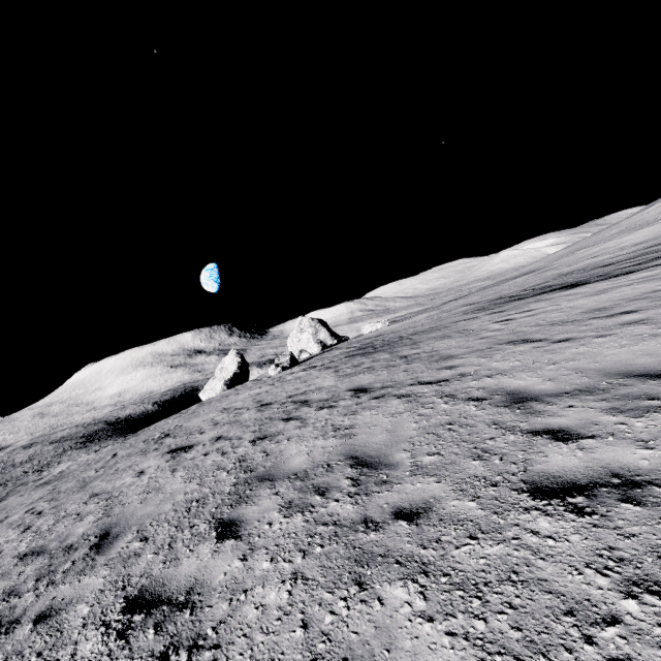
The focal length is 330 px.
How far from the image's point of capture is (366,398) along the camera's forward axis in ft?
25.2

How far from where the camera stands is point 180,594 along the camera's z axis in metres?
3.24

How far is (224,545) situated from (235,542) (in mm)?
142

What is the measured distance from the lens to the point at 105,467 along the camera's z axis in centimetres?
1115

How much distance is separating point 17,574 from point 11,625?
70.5 inches

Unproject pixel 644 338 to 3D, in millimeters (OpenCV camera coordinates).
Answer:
(5468, 135, 5746)

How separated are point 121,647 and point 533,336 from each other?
30.0 ft

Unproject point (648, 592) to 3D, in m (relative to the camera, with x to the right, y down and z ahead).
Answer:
(1.90, 1.56, 1.97)

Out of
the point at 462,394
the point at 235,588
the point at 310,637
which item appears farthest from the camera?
the point at 462,394

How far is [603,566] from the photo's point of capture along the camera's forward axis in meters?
2.20

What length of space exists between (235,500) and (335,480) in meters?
1.57

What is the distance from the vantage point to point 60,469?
15.8 meters

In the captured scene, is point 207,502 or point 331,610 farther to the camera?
point 207,502

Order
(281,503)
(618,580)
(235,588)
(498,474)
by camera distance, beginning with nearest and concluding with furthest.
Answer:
(618,580) → (235,588) → (498,474) → (281,503)

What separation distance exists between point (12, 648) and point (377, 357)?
11.0 metres

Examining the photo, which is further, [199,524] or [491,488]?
[199,524]

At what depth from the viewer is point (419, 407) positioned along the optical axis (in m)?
5.98

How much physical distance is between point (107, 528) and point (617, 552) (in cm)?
668

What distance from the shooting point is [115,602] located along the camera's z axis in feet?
11.3

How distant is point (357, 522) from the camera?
3432 mm

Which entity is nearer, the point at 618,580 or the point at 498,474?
the point at 618,580

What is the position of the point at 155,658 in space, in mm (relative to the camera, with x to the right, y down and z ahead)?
(-1396, 2614, 2635)

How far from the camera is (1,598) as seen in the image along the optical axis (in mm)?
4367
